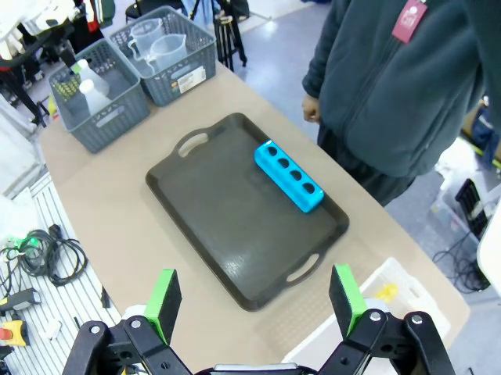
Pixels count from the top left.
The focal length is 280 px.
Prompt: What's the biggest dimension of the blue rack located at 287,177? (in centimeters)
Response: 17.6 centimeters.

Prompt: What is the depth value of the black tray located at 228,235? (in centimeters)
Response: 58.8 centimeters.

Prompt: Based on this photo, what's the distance between the black tray located at 228,235 and the blue rack located at 287,177? (in centimeters)
Response: 17.2 centimeters.

